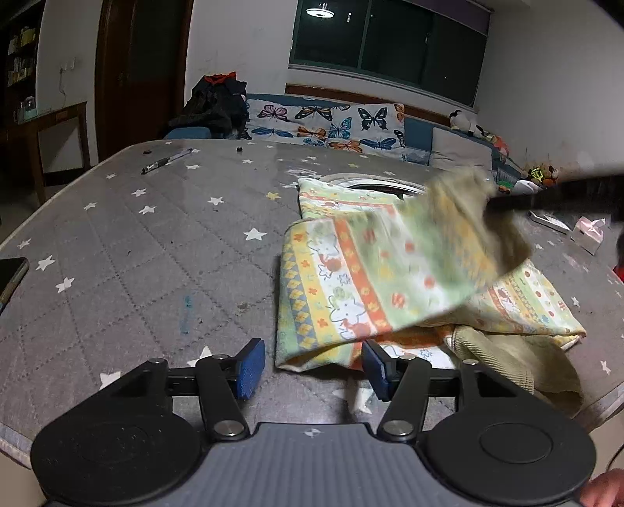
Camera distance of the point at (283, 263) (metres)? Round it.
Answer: Roughly 0.22 m from the viewpoint.
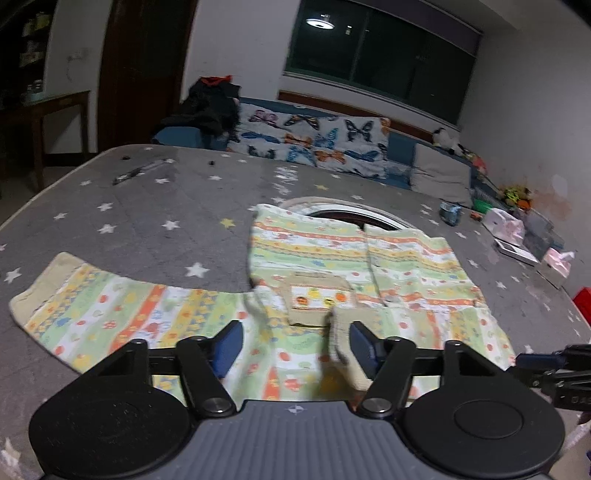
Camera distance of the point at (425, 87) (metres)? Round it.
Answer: Roughly 2.42 m from the viewpoint.
